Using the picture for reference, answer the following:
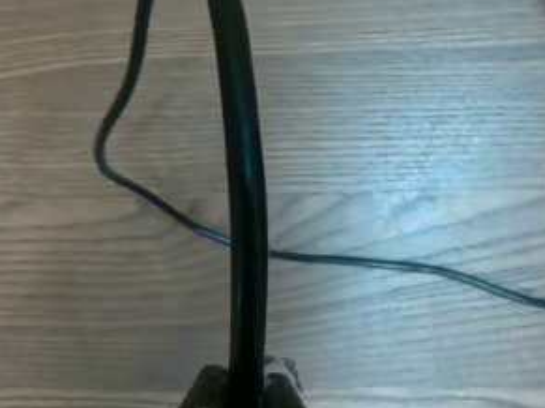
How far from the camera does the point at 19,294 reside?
1.292 feet

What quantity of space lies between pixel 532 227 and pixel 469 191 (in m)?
0.044

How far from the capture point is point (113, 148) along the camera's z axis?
0.392 metres

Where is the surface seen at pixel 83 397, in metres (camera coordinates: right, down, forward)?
(-0.122, 0.124, 0.391)

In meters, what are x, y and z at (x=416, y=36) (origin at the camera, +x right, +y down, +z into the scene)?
(0.091, -0.106, 0.383)

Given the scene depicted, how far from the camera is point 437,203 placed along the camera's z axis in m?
0.381

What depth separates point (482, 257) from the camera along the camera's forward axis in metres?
0.379

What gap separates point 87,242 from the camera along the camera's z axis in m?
0.392

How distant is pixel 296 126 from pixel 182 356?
0.535 feet

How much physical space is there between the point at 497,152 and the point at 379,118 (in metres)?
0.075

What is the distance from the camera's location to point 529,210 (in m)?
0.377

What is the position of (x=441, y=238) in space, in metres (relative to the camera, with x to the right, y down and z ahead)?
(0.104, 0.021, 0.380)

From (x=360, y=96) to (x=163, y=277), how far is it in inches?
6.69

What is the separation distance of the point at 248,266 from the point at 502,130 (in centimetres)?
32.3

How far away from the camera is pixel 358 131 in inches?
15.11

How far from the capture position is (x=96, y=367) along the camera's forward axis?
0.391 metres

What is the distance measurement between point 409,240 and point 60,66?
252 millimetres

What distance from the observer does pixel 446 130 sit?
38.1cm
